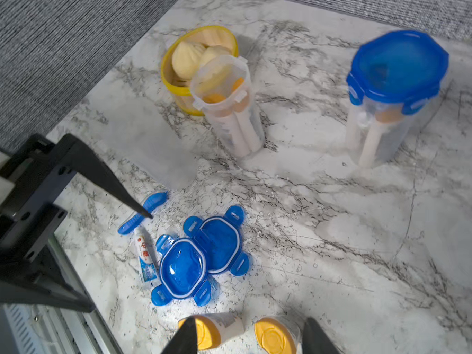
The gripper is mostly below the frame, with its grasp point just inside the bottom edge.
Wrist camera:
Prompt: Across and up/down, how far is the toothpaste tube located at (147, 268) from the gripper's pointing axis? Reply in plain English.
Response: To line the gripper up with the toothpaste tube located at (147, 268) in its own frame, it should move 16.9 cm left and 17.0 cm down.

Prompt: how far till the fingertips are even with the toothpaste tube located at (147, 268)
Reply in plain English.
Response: Ignoring sideways offset, the toothpaste tube located at (147, 268) is ahead of the fingertips along the approach axis by 22.5 cm.

